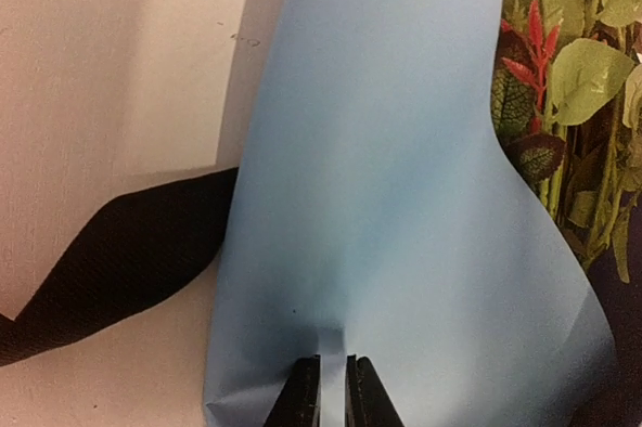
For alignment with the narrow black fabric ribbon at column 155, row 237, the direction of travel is left.
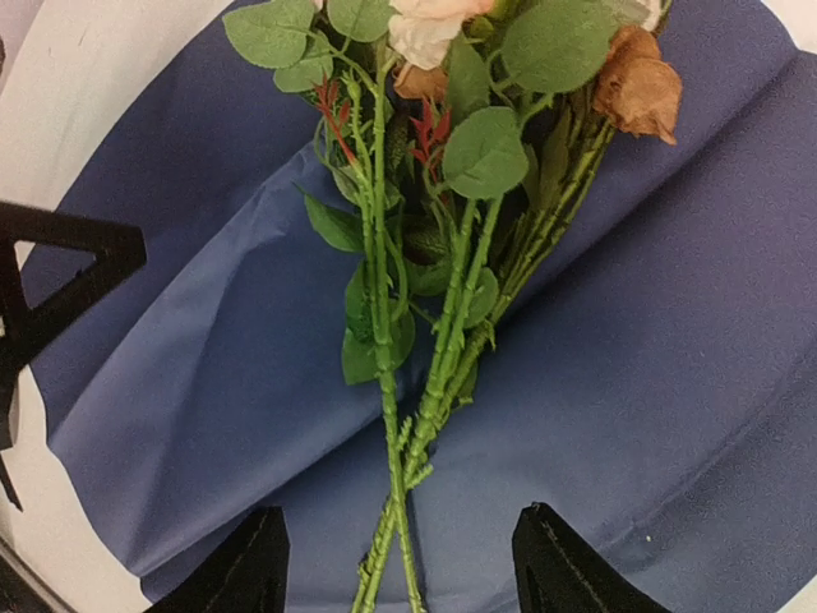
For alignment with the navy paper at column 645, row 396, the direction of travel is right.
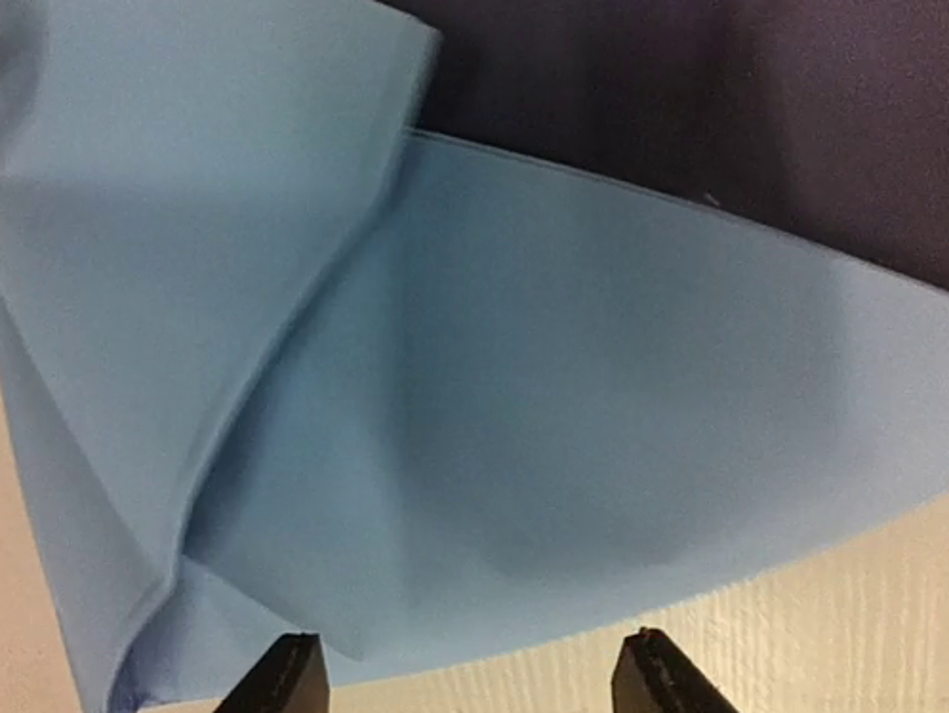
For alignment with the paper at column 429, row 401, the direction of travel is left.
